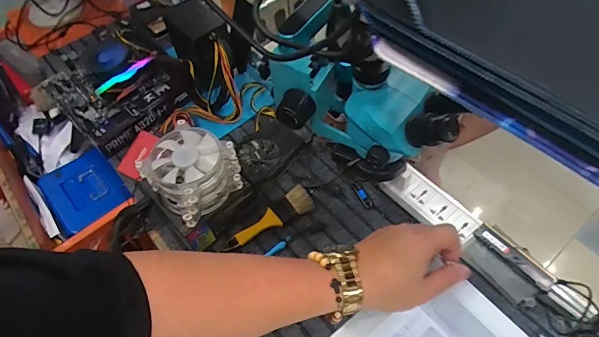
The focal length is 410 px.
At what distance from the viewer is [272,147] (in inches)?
33.24

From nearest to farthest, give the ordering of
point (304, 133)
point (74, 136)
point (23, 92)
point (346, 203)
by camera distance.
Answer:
point (346, 203), point (304, 133), point (74, 136), point (23, 92)

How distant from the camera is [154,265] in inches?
14.13

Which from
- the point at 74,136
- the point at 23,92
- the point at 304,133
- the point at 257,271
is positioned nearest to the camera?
the point at 257,271

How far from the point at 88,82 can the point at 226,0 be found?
0.45 m

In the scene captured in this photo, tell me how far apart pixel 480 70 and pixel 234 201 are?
0.57 m

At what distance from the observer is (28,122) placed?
3.801 feet

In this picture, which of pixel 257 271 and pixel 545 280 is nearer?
pixel 257 271

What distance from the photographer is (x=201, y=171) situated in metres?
0.67

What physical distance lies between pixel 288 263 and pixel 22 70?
3.809ft

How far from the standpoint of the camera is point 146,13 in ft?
3.59

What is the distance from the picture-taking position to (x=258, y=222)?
0.76 metres

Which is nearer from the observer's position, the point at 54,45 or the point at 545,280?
the point at 545,280

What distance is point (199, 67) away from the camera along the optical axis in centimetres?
96.7

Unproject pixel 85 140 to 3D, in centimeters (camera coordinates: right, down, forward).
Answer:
(-54.8, -7.1, 104.0)

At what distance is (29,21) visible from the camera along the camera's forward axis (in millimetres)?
1151

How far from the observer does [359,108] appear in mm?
555

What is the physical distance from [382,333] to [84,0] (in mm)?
1186

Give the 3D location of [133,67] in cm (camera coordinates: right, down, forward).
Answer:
(-36.1, -22.0, 88.5)

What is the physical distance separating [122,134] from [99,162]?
129mm

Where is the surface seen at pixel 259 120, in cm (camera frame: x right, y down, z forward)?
(-8.9, -10.6, 90.3)

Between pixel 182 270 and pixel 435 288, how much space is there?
0.857 ft

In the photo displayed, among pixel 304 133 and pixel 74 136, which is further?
pixel 74 136
